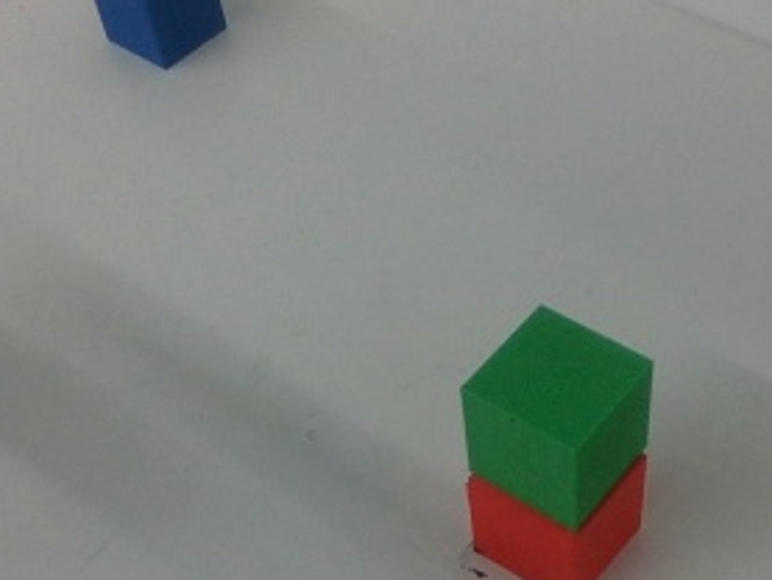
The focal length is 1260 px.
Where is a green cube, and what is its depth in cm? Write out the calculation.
Pixel: (561, 388)
Edge pixels: (508, 493), (600, 337)
Size in the image = √((600 - 508)² + (493 - 337)²) = 181 px
Physical size ≈ 6.7 cm
Distance = focal length · physical size / size in the image = 1260 · 6.7 / 181 = 46.6 cm
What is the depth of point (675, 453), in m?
0.543
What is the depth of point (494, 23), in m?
0.719
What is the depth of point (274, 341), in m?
0.582
